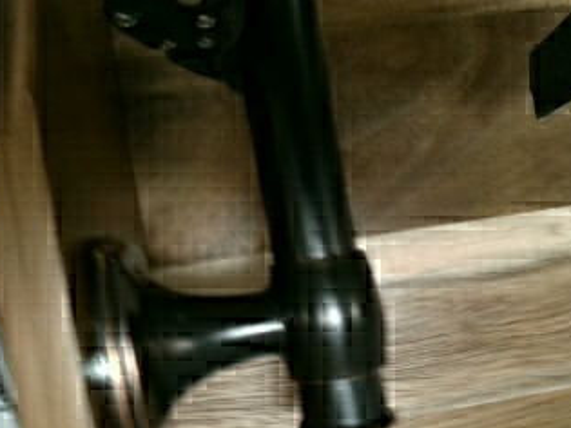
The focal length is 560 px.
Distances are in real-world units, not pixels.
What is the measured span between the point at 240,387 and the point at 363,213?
73 millimetres

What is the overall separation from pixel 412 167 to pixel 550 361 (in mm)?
85

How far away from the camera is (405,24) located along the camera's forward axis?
19.9 cm

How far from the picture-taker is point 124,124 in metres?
0.184

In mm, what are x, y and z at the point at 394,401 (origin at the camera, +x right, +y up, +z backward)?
(38, -65, -196)

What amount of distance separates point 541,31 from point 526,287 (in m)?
0.092

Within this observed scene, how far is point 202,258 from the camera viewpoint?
0.629 feet

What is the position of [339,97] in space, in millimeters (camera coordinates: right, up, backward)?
(19, 41, -196)

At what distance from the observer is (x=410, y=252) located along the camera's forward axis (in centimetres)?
19.7

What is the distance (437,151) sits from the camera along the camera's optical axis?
0.652ft

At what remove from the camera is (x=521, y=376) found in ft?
0.656

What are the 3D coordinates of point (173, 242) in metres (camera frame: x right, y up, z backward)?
(-0.038, -0.010, -0.191)

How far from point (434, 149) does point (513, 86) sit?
37mm

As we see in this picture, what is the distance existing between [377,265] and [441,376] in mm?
45

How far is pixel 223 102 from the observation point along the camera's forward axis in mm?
193

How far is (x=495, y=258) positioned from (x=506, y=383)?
0.145 feet

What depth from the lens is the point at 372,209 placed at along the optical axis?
0.196 meters

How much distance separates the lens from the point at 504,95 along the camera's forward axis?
0.659ft
